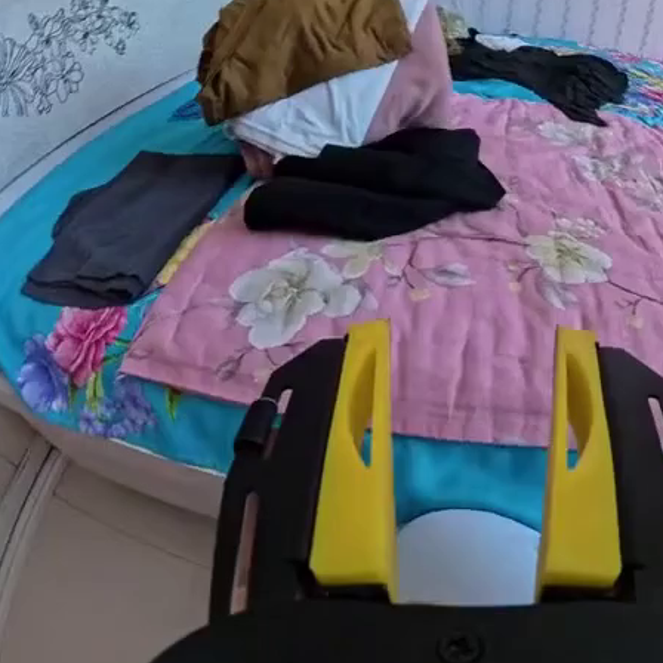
Point x=244, y=52 is at a depth of 51 centimeters.
The depth of point x=200, y=15 exceeds that of point x=167, y=270 by 51 centimeters.
In camera coordinates, point x=571, y=45 has a depth of 132 centimeters.
Point x=573, y=3 sits 129 centimeters from the camera.
The estimated distance from point x=200, y=15 to point x=456, y=506 is 135 centimeters.
